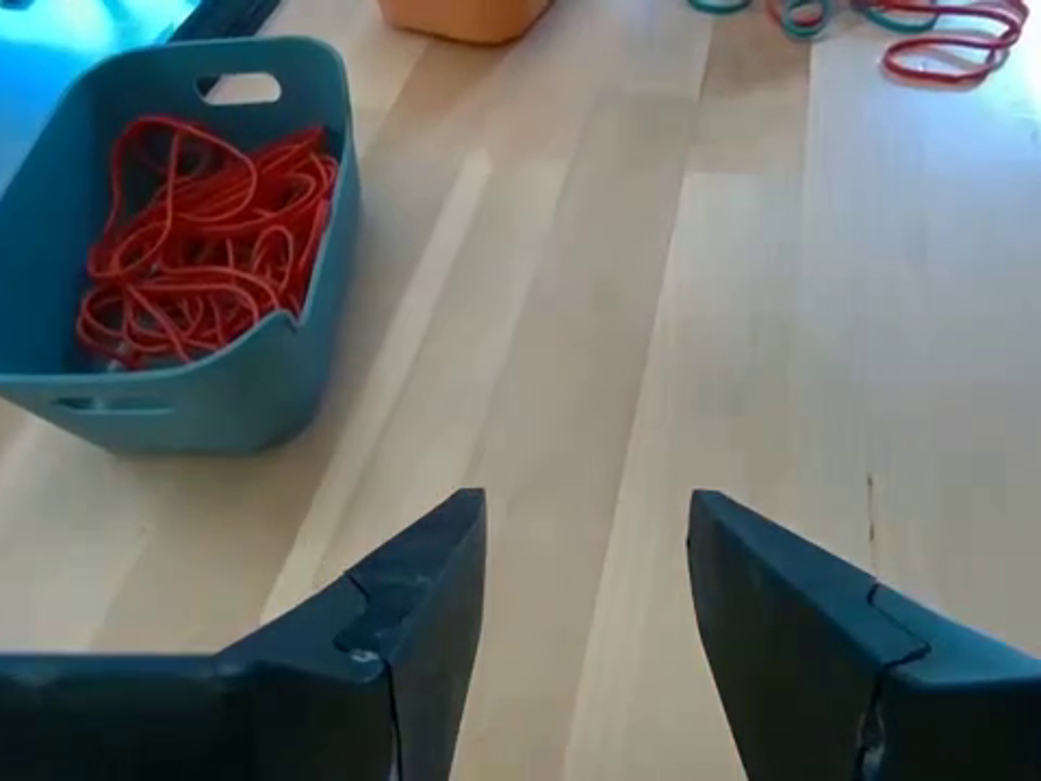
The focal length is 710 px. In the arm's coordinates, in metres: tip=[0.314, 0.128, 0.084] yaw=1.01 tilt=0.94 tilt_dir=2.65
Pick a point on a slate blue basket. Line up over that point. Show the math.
Slate blue basket: at (18, 278)
Going straight down, the gripper lands at: (600, 669)
Error right in the image ≈ -0.181 m
Error up in the image ≈ 0.111 m
Image right, in the arm's axes = (cos(yaw), sin(yaw)) = (cos(1.01), sin(1.01)) = (0.532, 0.847)
Image up, in the arm's axes = (-sin(yaw), cos(yaw)) = (-0.847, 0.532)
Move = error right × image right + error up × image up = -0.181 × (0.532, 0.847) + 0.111 × (-0.847, 0.532) = (-0.190, -0.094) m
Goal = tip + move = (0.314, 0.128) + (-0.190, -0.094) = (0.124, 0.034) m
Length of the move = √((-0.190)² + (-0.094)²) = 0.212 m
Lined up before the move (within 0.02 m)? 0.212 ≥ 0.02, so no
